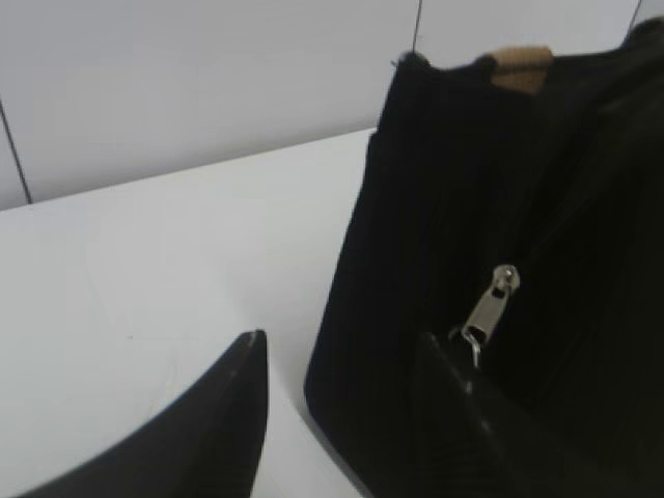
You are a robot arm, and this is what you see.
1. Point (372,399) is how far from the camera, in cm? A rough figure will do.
The depth is 22 centimetres.
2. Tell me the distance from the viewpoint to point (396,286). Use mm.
About 194 millimetres from the camera.
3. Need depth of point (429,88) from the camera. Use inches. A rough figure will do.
About 6 inches.
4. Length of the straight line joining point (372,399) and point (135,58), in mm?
My estimate is 307 millimetres.
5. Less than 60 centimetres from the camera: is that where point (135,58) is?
Yes.
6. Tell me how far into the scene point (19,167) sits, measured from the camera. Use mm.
385 millimetres, roughly.
